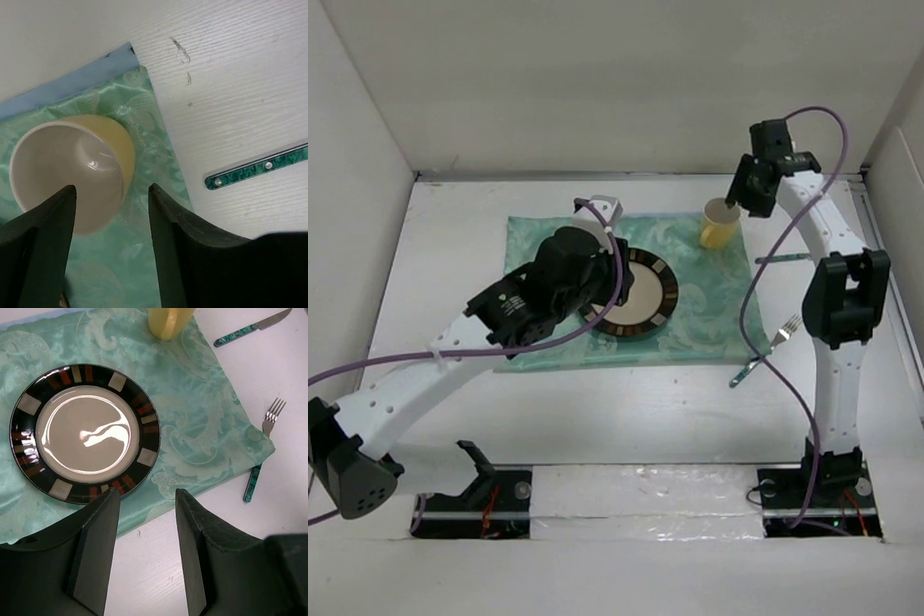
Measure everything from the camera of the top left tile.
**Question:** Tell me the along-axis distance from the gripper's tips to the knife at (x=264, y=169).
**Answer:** 5.9cm

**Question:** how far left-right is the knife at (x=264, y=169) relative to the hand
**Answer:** right by 13.9cm

